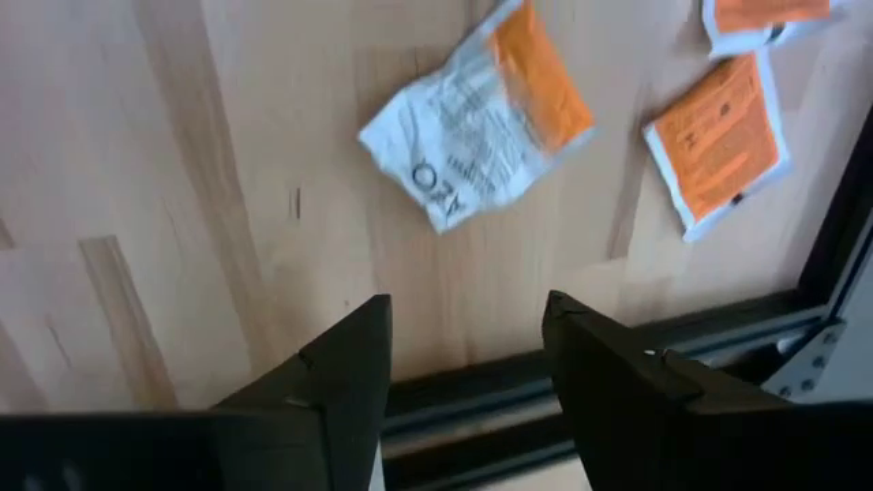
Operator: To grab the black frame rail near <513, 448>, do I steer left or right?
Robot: right
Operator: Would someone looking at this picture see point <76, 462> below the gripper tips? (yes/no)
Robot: yes
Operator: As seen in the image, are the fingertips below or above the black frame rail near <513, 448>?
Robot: above
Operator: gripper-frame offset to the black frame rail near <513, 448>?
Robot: 1.3 inches to the right, then 5.3 inches down, then 3.7 inches forward
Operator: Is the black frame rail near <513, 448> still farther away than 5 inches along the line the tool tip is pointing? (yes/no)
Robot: no
